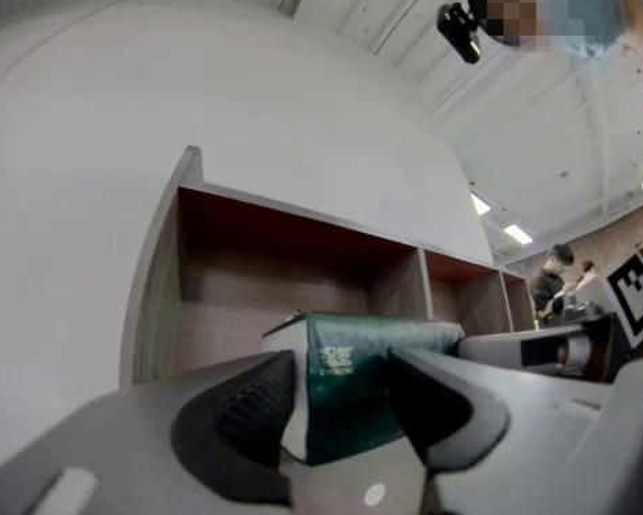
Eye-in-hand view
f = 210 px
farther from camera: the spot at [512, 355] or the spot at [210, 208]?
Of the spot at [512, 355] and the spot at [210, 208], the more remote from the camera is the spot at [210, 208].
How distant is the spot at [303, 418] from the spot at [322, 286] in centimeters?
The segment joining the spot at [322, 286] and the spot at [303, 418] has a length of 26.3 cm.
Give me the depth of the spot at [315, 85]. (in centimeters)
The spot at [315, 85] is at a depth of 57.0 cm.
